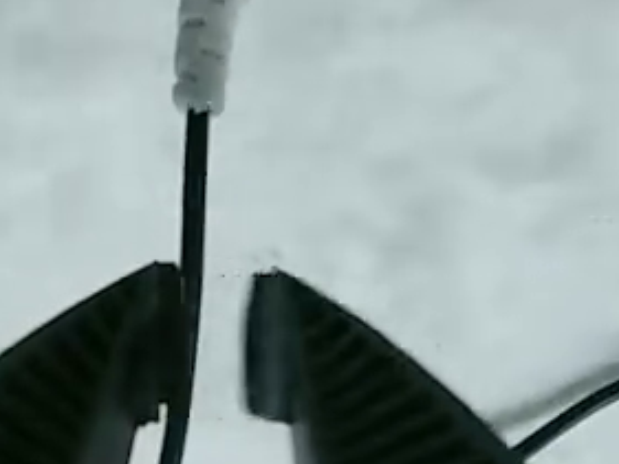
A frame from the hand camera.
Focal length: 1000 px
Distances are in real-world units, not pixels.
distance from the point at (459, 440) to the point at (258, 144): 9.2 cm.
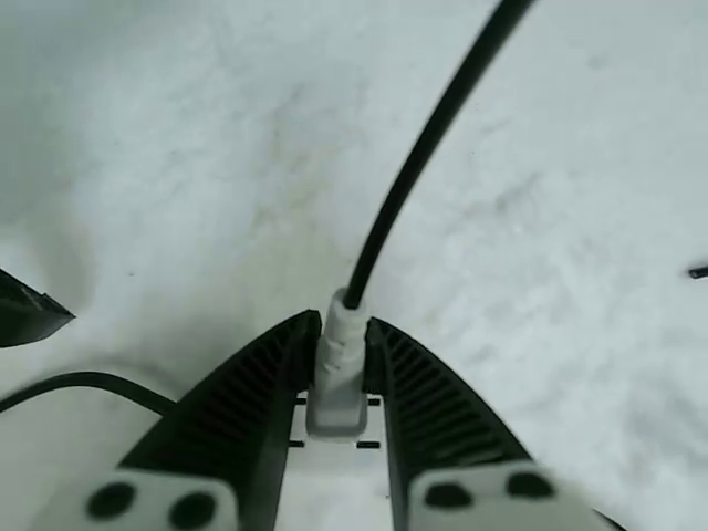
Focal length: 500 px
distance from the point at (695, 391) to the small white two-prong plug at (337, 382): 14.1 cm.
